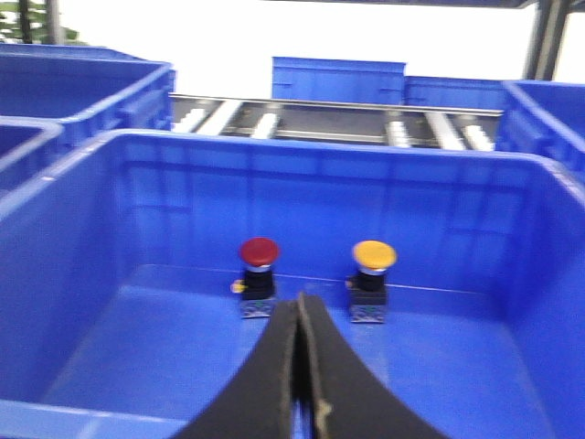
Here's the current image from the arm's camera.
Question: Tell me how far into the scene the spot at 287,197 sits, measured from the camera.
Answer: The depth is 44.2 centimetres.

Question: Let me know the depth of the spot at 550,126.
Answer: Roughly 48.5 centimetres from the viewpoint.

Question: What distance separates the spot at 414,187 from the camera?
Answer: Estimated at 42.3 centimetres.

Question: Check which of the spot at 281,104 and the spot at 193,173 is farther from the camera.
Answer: The spot at 281,104 is deeper.

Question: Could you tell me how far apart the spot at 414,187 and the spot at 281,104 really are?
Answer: ~62.6 centimetres

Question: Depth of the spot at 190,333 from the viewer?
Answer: Its depth is about 41.8 centimetres.

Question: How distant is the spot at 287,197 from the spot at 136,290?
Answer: 18.4 centimetres

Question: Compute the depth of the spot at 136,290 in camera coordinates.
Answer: Depth: 46.4 centimetres.

